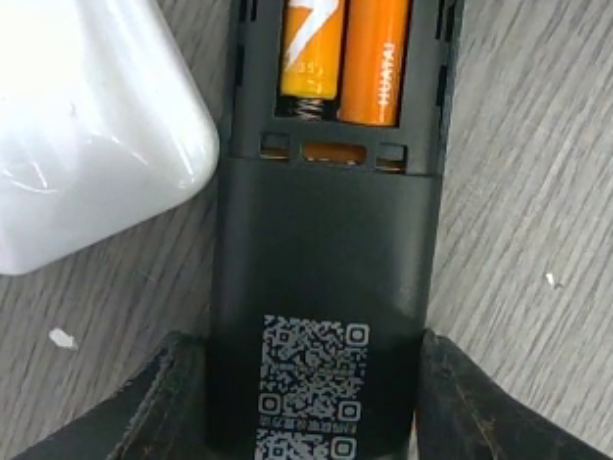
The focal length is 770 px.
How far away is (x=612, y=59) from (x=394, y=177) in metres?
0.049

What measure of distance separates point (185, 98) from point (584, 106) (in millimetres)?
74

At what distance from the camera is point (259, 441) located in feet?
0.298

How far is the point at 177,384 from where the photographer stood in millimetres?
116

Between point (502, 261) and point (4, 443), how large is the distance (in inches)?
4.20

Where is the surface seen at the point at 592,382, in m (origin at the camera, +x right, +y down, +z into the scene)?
(0.058, 0.031, 0.153)

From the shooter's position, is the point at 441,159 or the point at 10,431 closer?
the point at 441,159

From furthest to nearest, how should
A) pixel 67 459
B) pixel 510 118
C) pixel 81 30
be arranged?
1. pixel 510 118
2. pixel 81 30
3. pixel 67 459

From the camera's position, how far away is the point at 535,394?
154mm

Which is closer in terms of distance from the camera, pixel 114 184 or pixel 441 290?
pixel 114 184

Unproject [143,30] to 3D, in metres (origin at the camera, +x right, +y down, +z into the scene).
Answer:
(-0.026, -0.032, 0.124)

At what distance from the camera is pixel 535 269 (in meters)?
0.149

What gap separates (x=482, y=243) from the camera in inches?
5.83

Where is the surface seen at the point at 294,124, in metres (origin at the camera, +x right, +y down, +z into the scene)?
(-0.002, -0.018, 0.129)

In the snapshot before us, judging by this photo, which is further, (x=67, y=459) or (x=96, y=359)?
(x=96, y=359)

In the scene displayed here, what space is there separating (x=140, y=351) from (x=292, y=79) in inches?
2.47

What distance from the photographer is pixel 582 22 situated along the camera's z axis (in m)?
0.140

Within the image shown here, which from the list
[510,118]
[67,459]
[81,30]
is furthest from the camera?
[510,118]

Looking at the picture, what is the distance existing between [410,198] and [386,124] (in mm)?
13

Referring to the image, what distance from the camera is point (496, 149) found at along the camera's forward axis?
0.145 metres

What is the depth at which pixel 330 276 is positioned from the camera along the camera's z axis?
0.133 m

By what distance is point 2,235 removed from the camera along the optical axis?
130 mm

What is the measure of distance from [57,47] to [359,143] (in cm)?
5.1
